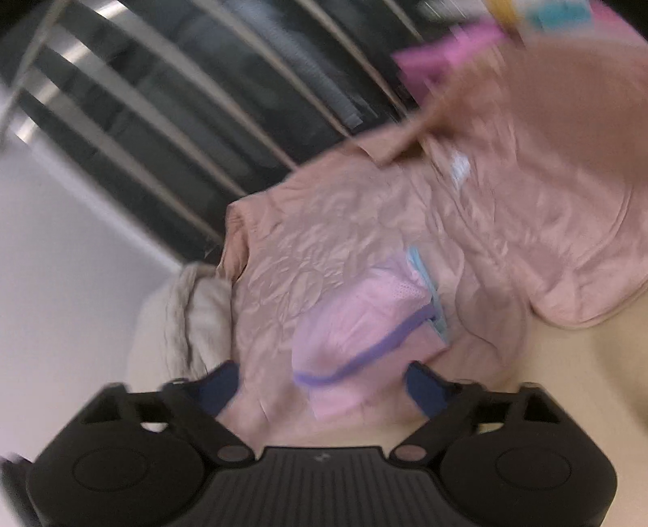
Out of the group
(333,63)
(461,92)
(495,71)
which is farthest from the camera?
(333,63)

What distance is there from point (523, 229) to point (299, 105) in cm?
53.8

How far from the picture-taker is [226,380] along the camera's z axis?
12.5 centimetres

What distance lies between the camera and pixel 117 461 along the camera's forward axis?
0.04 meters

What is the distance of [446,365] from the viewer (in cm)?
20.9

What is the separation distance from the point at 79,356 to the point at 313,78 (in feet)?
2.63

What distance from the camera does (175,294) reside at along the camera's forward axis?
476 mm

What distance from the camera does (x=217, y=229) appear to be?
0.72 m

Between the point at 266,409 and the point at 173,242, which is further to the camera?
the point at 173,242

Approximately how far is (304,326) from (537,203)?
268 millimetres

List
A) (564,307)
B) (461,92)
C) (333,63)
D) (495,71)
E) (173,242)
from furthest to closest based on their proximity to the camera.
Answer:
(173,242) > (333,63) > (461,92) > (495,71) > (564,307)

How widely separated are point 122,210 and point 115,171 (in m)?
0.12

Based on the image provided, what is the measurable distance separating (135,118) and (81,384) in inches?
24.30

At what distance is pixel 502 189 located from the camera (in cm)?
26.1

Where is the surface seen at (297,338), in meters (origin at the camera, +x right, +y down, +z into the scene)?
(-0.022, 0.044, 0.311)

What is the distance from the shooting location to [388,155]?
42.6 cm

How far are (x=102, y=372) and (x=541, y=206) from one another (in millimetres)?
810

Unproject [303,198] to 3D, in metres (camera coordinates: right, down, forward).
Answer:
(-0.034, -0.209, 0.622)

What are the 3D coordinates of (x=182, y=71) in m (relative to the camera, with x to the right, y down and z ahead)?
(-0.286, -0.468, 0.452)

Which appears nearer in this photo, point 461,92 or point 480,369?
point 480,369

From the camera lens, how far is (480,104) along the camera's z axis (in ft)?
0.90

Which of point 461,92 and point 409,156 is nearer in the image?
point 461,92

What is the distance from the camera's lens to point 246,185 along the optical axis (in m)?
0.67
